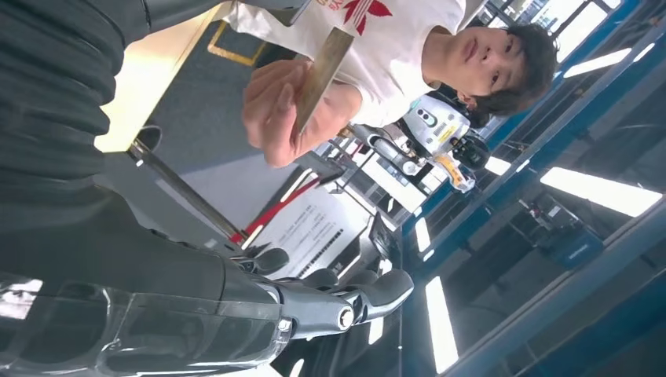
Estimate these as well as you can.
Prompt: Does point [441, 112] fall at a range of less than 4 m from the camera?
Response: yes

